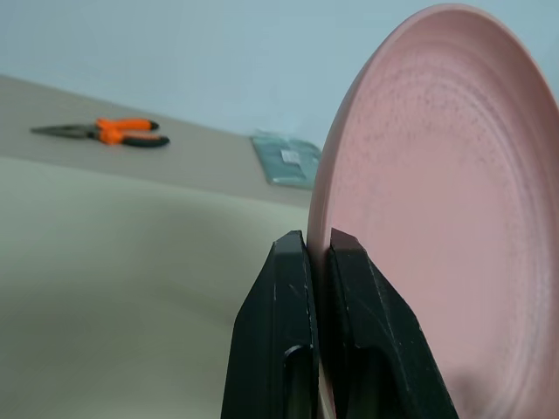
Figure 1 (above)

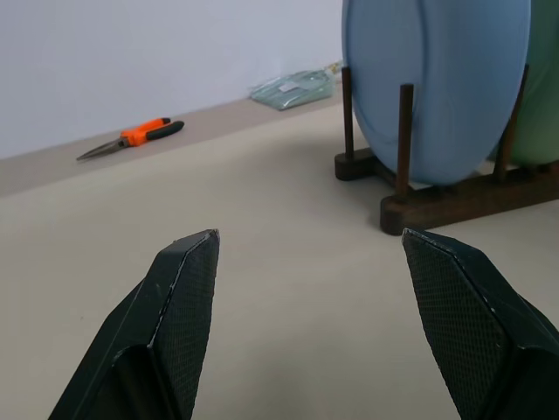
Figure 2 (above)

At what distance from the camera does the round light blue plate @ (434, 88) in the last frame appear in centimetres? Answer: 19.0 centimetres or so.
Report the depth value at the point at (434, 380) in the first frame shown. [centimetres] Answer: It's 5.8 centimetres away.
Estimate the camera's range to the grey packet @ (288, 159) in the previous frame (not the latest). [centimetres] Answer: It's 58.7 centimetres away.
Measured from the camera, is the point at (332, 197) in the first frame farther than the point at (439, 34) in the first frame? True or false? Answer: false
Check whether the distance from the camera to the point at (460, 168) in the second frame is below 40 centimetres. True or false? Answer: true
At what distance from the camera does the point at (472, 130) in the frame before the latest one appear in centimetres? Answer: Around 17.1 centimetres.
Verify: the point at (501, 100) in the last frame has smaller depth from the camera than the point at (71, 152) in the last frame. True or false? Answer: true
